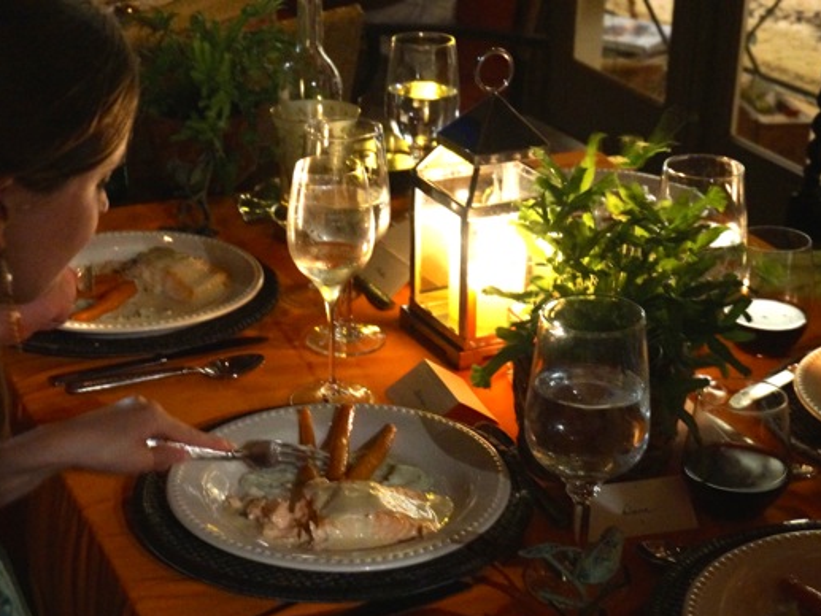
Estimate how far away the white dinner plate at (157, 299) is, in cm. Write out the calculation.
Edge pixels: (71, 266), (262, 266)
Actual size across the view ≈ 26.7 cm
Apparent size = 262 - 71 = 191 px
Focal length ≈ 1280 px
Distance from the camera = focal length · actual size / apparent size = 1280 · 26.7 / 191 = 178.9 cm
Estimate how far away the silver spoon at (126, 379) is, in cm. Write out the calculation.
Edge pixels: (67, 392), (263, 361)
Actual size across the view ≈ 23.6 cm
Apparent size = √((263 - 67)² + (392 - 361)²) = 198 px
Distance from the camera = focal length · actual size / apparent size = 1280 · 23.6 / 198 = 152.6 cm
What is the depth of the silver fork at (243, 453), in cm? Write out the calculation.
Edge pixels: (148, 447), (320, 451)
Actual size across the view ≈ 17.1 cm
Apparent size = √((320 - 148)² + (451 - 447)²) = 172 px
Distance from the camera = focal length · actual size / apparent size = 1280 · 17.1 / 172 = 127.3 cm
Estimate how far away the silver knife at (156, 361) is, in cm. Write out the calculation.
Edge pixels: (48, 380), (263, 338)
Actual size across the view ≈ 26.6 cm
Apparent size = √((263 - 48)² + (380 - 338)²) = 219 px
Distance from the camera = focal length · actual size / apparent size = 1280 · 26.6 / 219 = 155.5 cm
